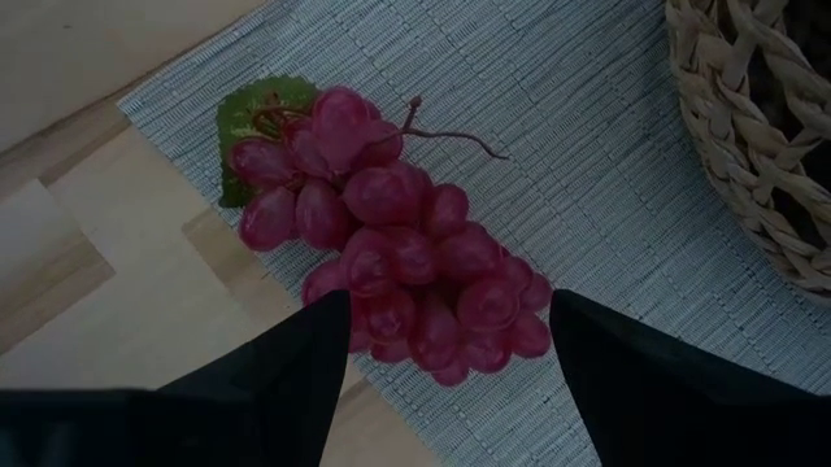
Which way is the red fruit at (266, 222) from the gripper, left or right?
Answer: Left
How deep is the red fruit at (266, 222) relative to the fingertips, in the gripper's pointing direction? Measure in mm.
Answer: 32 millimeters
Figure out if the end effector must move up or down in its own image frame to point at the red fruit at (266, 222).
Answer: Up
